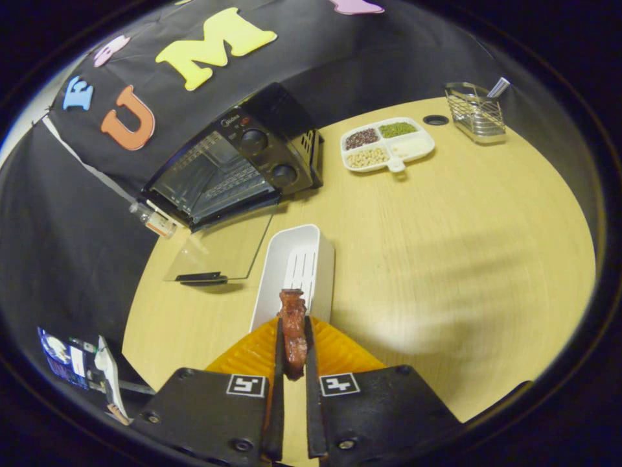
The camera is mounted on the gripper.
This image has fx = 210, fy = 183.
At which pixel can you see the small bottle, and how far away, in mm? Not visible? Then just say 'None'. <153, 219>, 553 mm
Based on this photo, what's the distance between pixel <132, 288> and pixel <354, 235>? 979 mm
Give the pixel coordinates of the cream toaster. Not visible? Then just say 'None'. None
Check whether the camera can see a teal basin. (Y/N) N
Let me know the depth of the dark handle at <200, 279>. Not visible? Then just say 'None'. 287 mm
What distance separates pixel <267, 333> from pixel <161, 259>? 669 mm
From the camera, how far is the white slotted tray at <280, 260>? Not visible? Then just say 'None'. 261 mm
